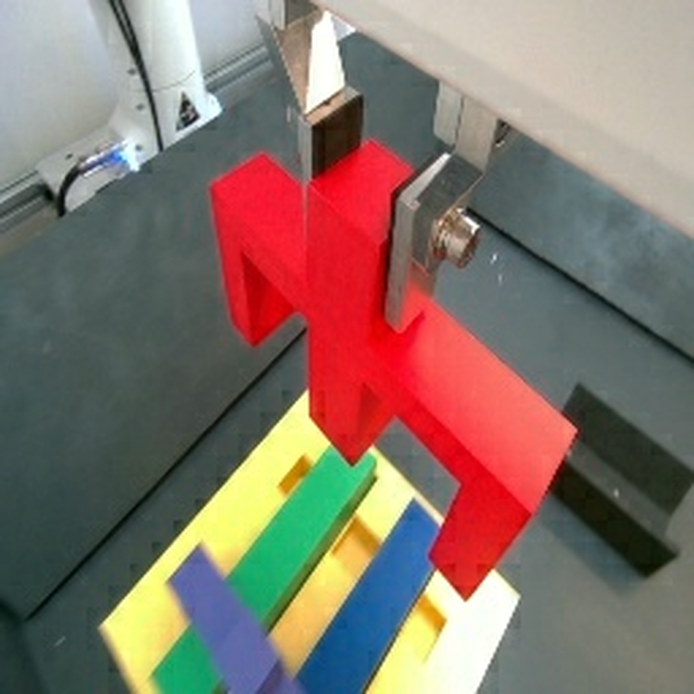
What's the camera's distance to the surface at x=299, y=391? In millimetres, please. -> Along the camera's viewing axis, the surface at x=299, y=391 is 489mm out.
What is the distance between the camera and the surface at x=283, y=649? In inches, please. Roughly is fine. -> The range from the camera to the surface at x=283, y=649 is 12in.
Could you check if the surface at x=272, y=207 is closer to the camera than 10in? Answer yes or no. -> Yes.
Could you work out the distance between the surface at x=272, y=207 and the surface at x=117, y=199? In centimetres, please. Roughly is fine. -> The surface at x=117, y=199 lies at a distance from the surface at x=272, y=207 of about 30cm.
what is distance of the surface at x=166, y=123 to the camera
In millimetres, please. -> From the lens, the surface at x=166, y=123 is about 549mm away.
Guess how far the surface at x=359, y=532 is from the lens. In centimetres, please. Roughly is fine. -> The surface at x=359, y=532 sits 38cm from the camera.
